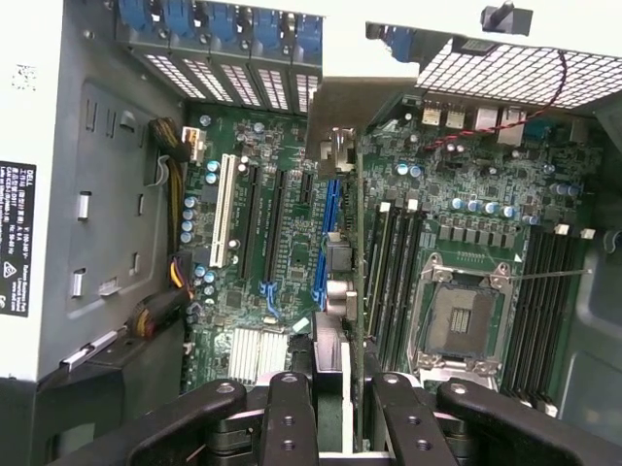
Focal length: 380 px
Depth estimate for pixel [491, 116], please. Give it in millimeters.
264 millimeters
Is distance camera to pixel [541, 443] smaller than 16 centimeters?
yes
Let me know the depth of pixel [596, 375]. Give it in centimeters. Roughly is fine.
28 centimeters
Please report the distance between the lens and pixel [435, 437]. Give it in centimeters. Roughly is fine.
8 centimeters
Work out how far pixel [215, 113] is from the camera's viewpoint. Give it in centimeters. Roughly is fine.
29 centimeters
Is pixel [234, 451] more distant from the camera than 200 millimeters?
no
